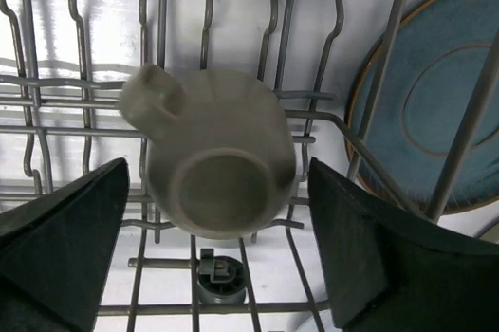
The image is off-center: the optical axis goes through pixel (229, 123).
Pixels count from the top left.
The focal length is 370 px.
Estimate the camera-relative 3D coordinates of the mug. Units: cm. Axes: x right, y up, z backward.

(-0.3, -1.3, -13.3)

